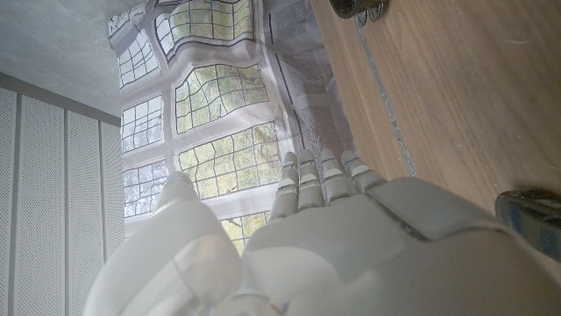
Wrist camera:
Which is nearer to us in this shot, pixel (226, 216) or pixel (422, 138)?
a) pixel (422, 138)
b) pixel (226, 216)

a

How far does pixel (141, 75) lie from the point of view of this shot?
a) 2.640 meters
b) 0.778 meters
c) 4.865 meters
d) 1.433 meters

b

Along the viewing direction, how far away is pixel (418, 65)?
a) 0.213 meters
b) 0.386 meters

a

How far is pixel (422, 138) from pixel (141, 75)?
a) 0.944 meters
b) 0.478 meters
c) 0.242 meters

a

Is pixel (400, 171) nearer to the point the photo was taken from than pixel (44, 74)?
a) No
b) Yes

b

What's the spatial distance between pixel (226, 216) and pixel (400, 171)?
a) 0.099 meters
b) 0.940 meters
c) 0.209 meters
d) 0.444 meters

d

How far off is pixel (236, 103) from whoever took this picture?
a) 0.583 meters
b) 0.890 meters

a

